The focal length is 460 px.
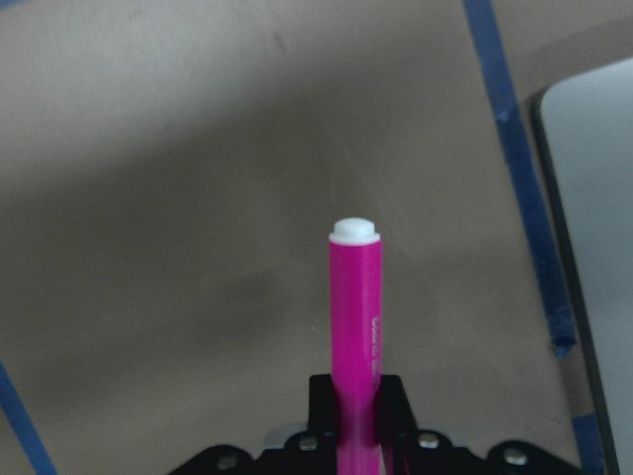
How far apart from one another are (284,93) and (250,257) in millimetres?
66

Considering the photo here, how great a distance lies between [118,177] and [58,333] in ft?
0.244

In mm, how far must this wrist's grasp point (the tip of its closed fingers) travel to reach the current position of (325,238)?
64

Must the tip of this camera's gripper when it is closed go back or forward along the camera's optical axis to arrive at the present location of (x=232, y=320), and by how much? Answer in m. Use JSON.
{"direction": "forward", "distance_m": 0.034}

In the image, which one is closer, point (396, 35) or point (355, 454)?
point (355, 454)

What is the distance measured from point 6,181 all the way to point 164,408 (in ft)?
0.380

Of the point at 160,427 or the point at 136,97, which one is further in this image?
the point at 160,427

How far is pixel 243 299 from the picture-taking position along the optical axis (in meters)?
0.192

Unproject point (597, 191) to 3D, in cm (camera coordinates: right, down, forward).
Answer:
(10.4, -1.8, 17.1)

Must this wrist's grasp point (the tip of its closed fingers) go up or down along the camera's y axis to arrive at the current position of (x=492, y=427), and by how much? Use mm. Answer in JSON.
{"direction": "down", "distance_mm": 25}

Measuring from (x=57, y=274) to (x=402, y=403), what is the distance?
0.491 feet

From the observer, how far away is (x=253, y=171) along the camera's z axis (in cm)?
18.1

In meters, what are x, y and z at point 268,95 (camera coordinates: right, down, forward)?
(-0.019, -0.055, 0.176)

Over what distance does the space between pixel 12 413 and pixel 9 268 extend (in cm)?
6.9

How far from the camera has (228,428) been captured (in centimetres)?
20.4

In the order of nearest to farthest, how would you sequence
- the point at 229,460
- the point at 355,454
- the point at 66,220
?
the point at 229,460
the point at 355,454
the point at 66,220

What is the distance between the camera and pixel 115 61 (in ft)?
0.575

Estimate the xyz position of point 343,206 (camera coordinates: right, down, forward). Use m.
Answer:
(0.010, -0.013, 0.183)

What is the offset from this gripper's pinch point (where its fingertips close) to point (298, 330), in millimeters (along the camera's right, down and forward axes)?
(-21, -19, 34)

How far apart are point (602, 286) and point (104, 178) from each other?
0.201m

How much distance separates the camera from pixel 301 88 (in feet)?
0.573

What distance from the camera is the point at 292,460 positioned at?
10.7 centimetres

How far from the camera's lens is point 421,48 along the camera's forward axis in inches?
6.71

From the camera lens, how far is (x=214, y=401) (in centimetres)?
20.2

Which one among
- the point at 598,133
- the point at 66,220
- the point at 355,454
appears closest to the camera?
the point at 355,454

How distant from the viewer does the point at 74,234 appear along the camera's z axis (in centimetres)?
18.9
